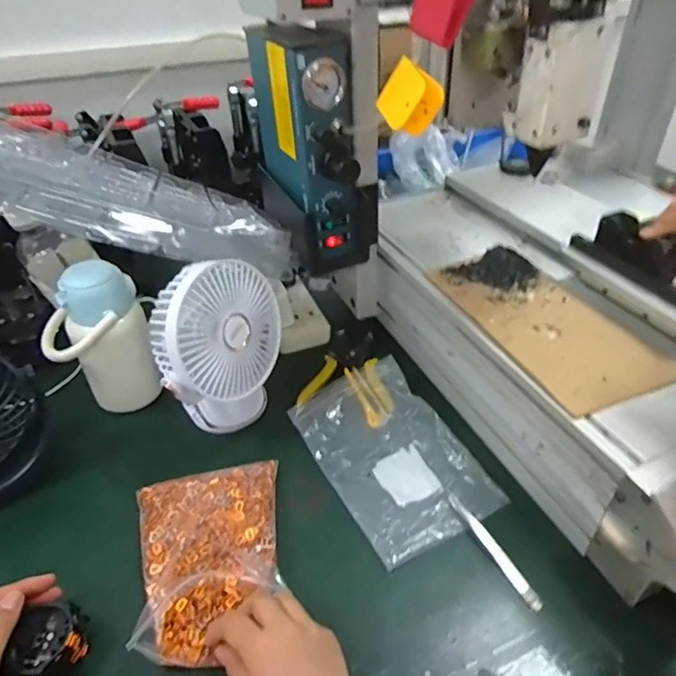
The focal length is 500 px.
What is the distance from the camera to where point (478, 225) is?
67.5 centimetres

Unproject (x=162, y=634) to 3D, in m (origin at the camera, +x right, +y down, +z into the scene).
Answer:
(-0.144, 0.242, 0.411)

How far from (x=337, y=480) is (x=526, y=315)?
0.849ft

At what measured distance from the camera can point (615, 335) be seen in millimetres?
477

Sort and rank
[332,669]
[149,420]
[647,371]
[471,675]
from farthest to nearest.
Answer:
[149,420] > [647,371] > [471,675] > [332,669]

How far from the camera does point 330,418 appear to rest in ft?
1.94

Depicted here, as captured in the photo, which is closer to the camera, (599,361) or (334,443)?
(599,361)

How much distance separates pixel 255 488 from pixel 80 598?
17.6 cm

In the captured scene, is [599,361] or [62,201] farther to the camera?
[62,201]

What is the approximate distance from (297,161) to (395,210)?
21.5 cm

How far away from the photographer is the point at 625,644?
403 mm

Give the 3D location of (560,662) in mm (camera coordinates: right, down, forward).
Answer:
(176, 258, 399)

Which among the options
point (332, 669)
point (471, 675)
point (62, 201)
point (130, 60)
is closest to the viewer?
point (332, 669)

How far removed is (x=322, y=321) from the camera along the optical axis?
0.73 metres

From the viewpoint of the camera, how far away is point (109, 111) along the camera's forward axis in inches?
37.37

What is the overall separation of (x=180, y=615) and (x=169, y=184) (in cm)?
58.0

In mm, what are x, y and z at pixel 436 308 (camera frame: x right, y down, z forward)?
(110, -32, 561)

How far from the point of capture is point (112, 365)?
23.48 inches

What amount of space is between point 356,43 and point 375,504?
0.46 metres

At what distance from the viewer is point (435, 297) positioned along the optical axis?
0.56 metres

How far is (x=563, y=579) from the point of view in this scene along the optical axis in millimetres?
445

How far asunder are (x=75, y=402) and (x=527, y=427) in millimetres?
543
